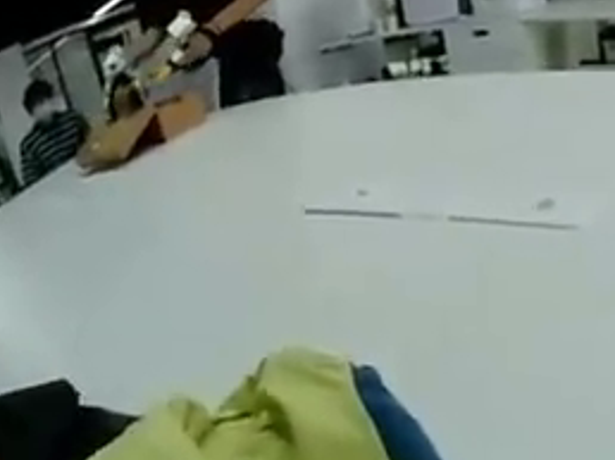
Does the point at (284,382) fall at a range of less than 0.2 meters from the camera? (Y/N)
N.
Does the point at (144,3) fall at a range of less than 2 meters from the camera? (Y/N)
Y.
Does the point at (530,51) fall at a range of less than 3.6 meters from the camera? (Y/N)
Y.
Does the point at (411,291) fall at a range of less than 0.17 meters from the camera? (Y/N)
N.
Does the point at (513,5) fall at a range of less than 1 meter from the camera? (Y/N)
N.
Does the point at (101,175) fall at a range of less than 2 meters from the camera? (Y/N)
Y.
